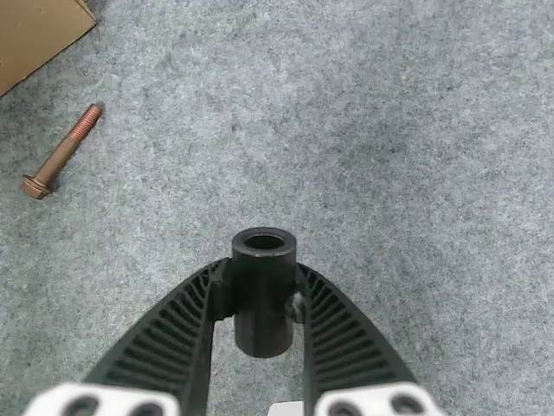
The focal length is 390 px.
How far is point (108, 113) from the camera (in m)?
0.28
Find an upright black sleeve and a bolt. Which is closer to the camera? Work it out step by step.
Upright black sleeve: at (262, 299), depth ≈ 12.2 cm
Bolt: at (60, 152), depth ≈ 26.7 cm
Compare the depths: 12.2 < 26.7
Answer: upright black sleeve
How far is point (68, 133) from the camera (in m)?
0.27
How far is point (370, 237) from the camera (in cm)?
25.3
